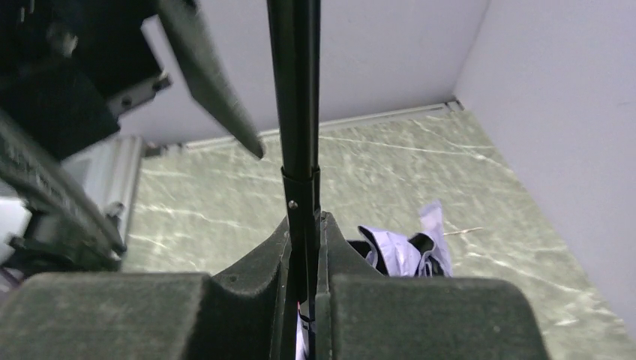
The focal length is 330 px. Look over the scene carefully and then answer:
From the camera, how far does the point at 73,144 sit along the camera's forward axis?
0.179 m

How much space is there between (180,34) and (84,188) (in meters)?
0.591

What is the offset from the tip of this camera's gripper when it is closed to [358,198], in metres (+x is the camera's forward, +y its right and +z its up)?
(0.437, 0.067, -0.017)

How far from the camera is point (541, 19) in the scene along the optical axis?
51.0 cm

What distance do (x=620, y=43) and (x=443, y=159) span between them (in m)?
0.302

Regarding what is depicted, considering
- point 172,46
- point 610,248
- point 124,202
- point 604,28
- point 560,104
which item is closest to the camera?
point 172,46

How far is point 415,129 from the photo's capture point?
2.267 ft

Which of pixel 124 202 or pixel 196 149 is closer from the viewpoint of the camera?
pixel 124 202

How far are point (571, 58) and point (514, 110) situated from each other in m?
0.137

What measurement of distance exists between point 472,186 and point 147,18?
57.4 cm

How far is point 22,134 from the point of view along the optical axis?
0.133 m

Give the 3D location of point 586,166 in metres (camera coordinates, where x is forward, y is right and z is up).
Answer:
(0.475, 0.387, 0.018)

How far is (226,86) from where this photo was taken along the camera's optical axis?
0.164 meters

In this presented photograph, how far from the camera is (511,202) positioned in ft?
1.894

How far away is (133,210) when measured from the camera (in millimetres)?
575

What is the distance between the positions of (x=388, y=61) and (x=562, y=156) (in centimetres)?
35.8

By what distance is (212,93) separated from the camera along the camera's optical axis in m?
0.167

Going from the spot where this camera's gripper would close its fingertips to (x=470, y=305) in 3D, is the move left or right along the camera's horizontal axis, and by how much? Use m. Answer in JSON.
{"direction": "right", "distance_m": 0.020}

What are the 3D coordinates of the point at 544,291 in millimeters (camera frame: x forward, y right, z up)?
(481, 330, -169)

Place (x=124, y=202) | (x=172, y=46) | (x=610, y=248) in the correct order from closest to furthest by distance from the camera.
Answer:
(x=172, y=46) < (x=610, y=248) < (x=124, y=202)

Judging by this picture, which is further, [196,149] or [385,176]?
[196,149]

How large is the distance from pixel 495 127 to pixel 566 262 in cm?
28.0

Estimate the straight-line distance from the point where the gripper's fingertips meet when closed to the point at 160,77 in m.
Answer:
0.137

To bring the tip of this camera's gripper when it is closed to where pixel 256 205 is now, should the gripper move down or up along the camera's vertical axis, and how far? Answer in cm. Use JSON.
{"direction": "down", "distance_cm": 2.9}

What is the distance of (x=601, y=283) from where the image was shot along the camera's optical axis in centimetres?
47.6

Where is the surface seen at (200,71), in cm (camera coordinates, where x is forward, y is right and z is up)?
(16.2, -6.1, 5.3)

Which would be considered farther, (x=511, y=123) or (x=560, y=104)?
(x=511, y=123)
